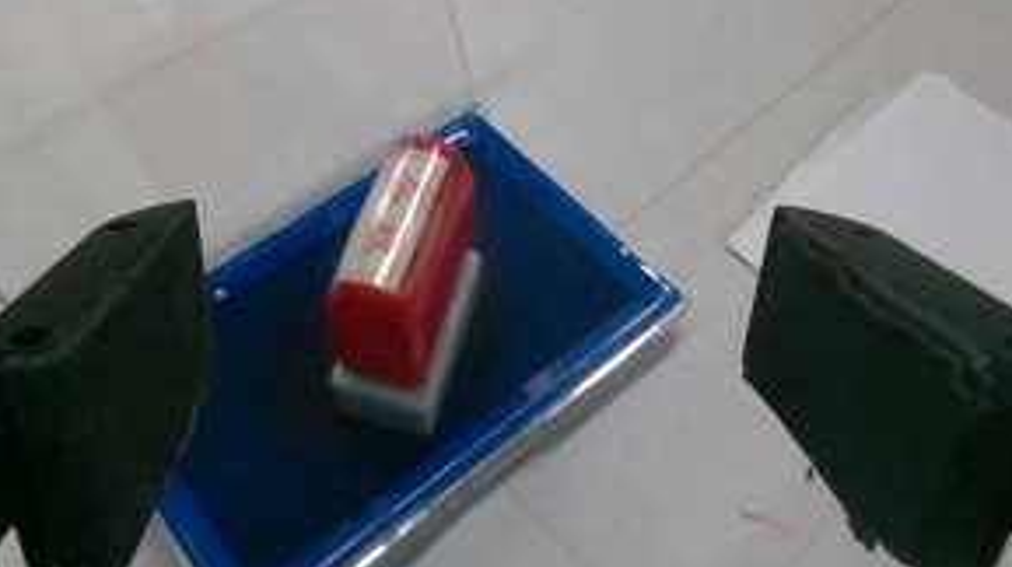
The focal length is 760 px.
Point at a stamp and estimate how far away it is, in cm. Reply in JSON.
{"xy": [400, 278], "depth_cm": 14.9}
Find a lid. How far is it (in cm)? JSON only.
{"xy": [162, 68], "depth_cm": 20.6}
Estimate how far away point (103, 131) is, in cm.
20.4
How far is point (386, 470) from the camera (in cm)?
17.4
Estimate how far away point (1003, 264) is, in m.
0.215
